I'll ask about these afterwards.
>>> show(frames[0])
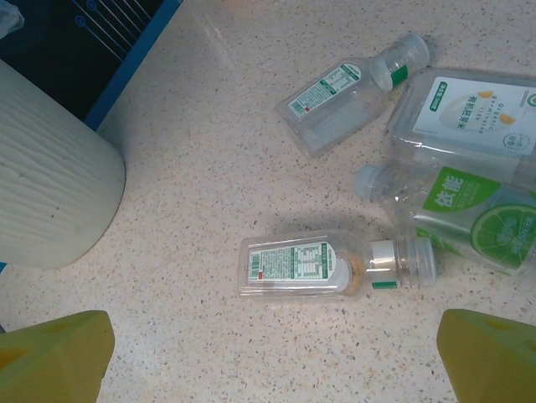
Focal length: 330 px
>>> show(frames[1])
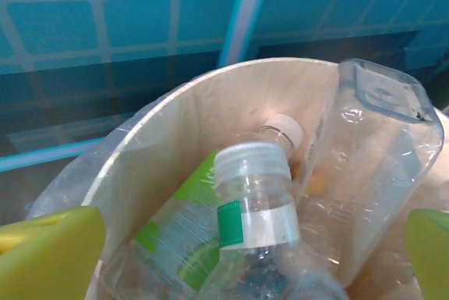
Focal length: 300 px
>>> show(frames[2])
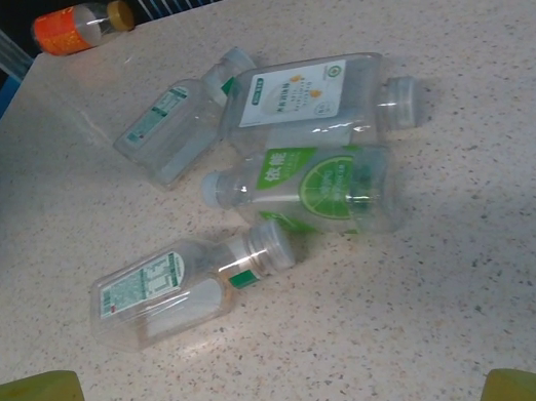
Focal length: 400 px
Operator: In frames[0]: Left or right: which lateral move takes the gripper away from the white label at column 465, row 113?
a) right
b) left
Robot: b
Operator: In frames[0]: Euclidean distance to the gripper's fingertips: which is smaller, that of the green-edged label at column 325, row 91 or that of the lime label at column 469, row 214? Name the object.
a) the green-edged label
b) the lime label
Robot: b
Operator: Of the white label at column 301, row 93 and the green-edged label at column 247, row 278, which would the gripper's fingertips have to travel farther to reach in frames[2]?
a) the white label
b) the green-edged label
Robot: a
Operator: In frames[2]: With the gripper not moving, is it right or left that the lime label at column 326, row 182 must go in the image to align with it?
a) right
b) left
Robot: b
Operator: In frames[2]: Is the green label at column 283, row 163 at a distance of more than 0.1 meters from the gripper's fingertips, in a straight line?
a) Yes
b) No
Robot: a
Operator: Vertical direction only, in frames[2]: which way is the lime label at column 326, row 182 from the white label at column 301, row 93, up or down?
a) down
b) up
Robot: a
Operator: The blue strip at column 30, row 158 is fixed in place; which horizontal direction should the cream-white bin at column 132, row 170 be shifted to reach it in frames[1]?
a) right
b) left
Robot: b
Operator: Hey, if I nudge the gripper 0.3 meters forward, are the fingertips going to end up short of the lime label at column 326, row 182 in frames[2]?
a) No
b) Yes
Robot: a
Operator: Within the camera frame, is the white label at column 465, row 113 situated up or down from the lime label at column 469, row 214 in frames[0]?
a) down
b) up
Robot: b
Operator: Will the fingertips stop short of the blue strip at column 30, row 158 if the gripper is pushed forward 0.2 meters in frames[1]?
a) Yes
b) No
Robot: b
